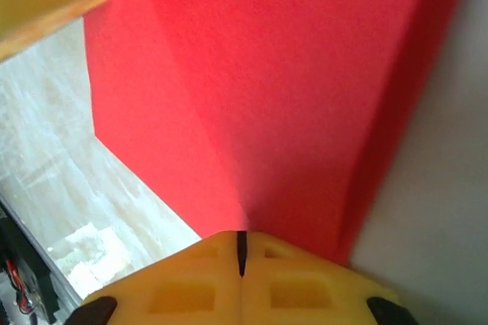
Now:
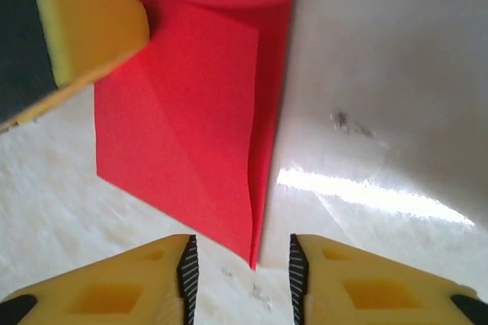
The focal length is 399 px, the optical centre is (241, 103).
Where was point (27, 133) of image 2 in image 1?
[26, 55]
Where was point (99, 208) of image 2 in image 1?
[106, 175]
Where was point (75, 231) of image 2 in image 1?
[81, 187]
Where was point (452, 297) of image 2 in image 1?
on the gripper
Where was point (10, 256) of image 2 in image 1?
[25, 181]
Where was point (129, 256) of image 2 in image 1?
on the gripper
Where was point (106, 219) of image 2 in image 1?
[114, 191]
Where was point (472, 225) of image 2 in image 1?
out of view
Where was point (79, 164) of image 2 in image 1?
[81, 112]
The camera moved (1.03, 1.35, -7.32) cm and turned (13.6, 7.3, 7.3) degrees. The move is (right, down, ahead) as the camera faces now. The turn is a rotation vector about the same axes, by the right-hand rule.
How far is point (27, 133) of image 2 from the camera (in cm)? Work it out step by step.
Same point in image 1: (26, 55)
Lens distortion: small
With the camera's turn undone = (26, 55) rotated by (-13.6, -7.3, -7.3) degrees = (-46, 184)
Parallax in x = -46 - 27 = -73 px
Pixels from centre = -46 - 241 = -287 px
Depth = (focal length × move right - pixels from centre × move ahead) / parallax = (399 × 1.03 - (-287) × (-7.32)) / (-73) = (410.97 - 2100.84) / (-73) = -1689.87 / (-73) = 23.1 cm
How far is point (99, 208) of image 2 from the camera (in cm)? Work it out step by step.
Same point in image 1: (106, 175)
Lens distortion: small
With the camera's turn undone = (106, 175) rotated by (-13.6, -7.3, -7.3) degrees = (51, 310)
Parallax in y = 310 - 208 = 102 px
Pixels from centre = 310 - 103 = 207 px
Depth = (focal length × move down - pixels from centre × move ahead) / parallax = (399 × 1.35 - 207 × (-7.32)) / 102 = (538.65 - (-1515.24)) / 102 = 2053.89 / 102 = 20.1 cm
